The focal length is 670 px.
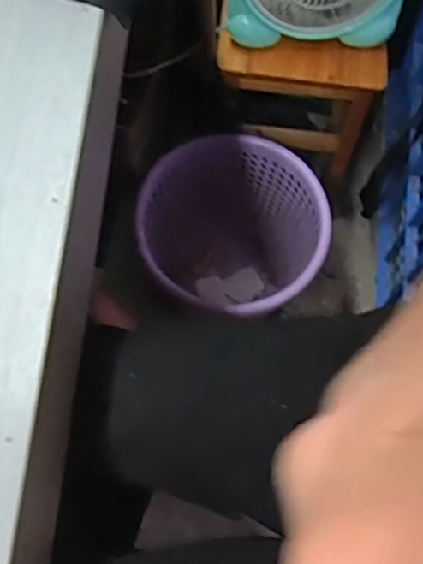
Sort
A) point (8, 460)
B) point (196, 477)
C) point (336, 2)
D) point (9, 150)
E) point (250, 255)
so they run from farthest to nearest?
point (250, 255), point (336, 2), point (196, 477), point (9, 150), point (8, 460)

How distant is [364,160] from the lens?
128.2cm

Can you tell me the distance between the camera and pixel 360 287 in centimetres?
122.6

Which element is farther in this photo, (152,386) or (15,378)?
(152,386)

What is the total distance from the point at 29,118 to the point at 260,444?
284 mm

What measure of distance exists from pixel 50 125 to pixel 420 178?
658 millimetres

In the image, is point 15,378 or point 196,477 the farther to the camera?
point 196,477

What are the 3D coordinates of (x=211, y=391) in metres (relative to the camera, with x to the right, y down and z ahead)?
(0.001, 0.078, 0.490)

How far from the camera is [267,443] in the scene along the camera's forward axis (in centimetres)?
48.5

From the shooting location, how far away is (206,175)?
1.026 meters

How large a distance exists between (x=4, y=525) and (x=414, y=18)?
1041mm

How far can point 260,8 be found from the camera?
2.603ft

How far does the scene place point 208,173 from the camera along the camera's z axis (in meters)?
1.022

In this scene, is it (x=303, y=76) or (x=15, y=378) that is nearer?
(x=15, y=378)

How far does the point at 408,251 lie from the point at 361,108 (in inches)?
8.66

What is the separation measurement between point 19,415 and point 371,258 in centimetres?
96.5

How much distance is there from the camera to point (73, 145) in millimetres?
452

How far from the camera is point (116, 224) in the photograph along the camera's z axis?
3.149 feet

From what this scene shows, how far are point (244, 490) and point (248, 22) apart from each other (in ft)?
1.864

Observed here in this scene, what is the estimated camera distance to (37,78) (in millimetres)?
480

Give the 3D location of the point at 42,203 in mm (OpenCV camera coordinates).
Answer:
(-111, -52, 441)

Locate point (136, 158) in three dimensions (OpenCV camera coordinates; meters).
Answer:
(-0.106, -0.175, 0.938)

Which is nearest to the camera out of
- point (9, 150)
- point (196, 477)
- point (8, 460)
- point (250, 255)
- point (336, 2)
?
point (8, 460)
